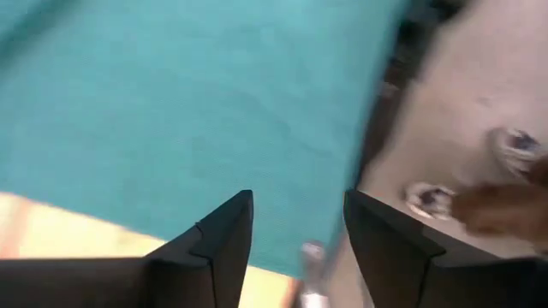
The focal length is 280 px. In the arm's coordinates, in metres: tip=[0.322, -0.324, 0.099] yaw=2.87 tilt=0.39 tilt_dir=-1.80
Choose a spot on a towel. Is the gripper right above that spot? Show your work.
Towel: pixel (171, 102)
Going straight down, the gripper lands at: (293, 187)
Gap right in the picture ≈ -0.091 m
Gap up in the picture ≈ 0.065 m
Picture right, in the arm's axes = (cos(yaw), sin(yaw)) = (cos(2.87), sin(2.87)) = (-0.963, 0.268)
Picture up, in the arm's axes = (-sin(yaw), cos(yaw)) = (-0.268, -0.963)
Move = gap right * picture right + gap up * picture up = -0.091 * (-0.963, 0.268) + 0.065 * (-0.268, -0.963) = (0.070, -0.087) m
Target = tip + move = (0.322, -0.324) + (0.070, -0.087) = (0.392, -0.411) m
Distance to move = sqrt(0.070^2 + (-0.087)^2) = 0.112 m
Lined up (within 0.02 m)? 0.112 >= 0.02, so no
